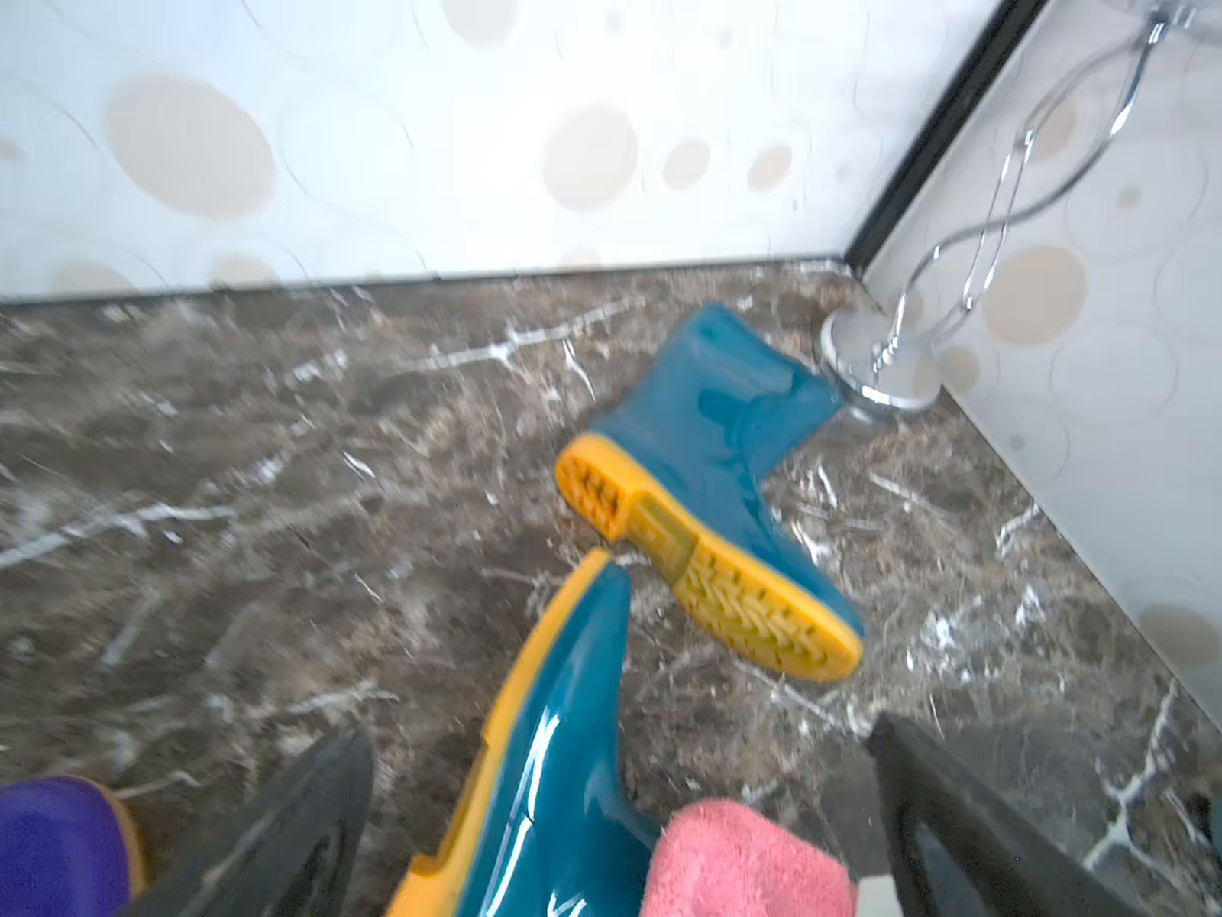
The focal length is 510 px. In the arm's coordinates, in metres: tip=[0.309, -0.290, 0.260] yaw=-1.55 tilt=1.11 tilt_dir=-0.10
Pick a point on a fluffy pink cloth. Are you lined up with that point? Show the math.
Fluffy pink cloth: pixel (730, 867)
Going straight down, the gripper lands at: (529, 814)
Error right in the image: about 0.088 m
Error up in the image: about -0.020 m
Image right, in the arm's axes = (cos(yaw), sin(yaw)) = (cos(-1.55), sin(-1.55)) = (0.021, -1.000)
Image up, in the arm's axes = (-sin(yaw), cos(yaw)) = (1.000, 0.021)
Move = error right * image right + error up * image up = 0.088 * (0.021, -1.000) + (-0.020) * (1.000, 0.021) = (-0.018, -0.088) m
New position = tip + move = (0.309, -0.290) + (-0.018, -0.088) = (0.291, -0.378) m
Distance to move = sqrt((-0.018)^2 + (-0.088)^2) = 0.090 m
Lined up (within 0.02 m)? 0.090 >= 0.02, so no
